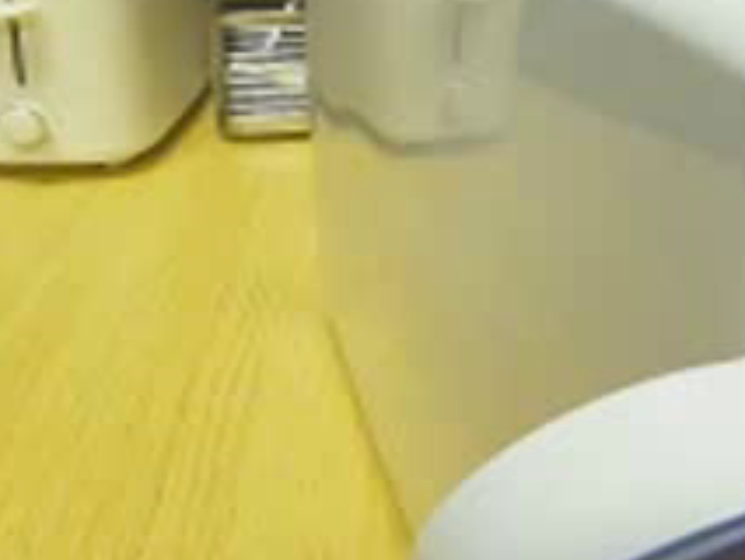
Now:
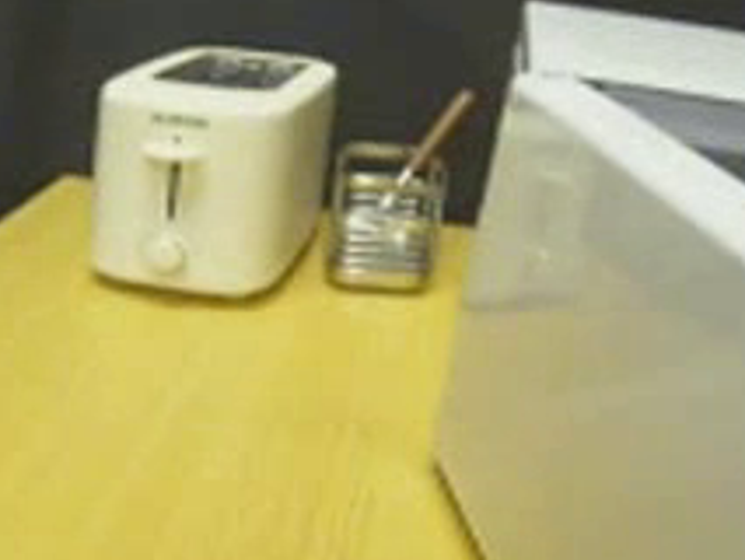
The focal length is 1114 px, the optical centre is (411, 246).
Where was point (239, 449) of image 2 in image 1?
[108, 329]
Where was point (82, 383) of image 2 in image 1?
out of view
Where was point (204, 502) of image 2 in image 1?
[64, 391]
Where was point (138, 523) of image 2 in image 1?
out of view
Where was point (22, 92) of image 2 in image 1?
out of view
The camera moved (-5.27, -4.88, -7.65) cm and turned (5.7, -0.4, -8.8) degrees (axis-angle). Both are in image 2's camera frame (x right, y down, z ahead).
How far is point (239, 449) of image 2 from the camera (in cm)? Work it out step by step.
Same point in image 1: (108, 329)
Lens distortion: too large to triangulate
Estimated depth ≈ 55.7 cm
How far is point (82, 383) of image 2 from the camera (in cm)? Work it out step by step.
Same point in image 1: out of view, so can't triangulate
Estimated depth ≈ 60.2 cm
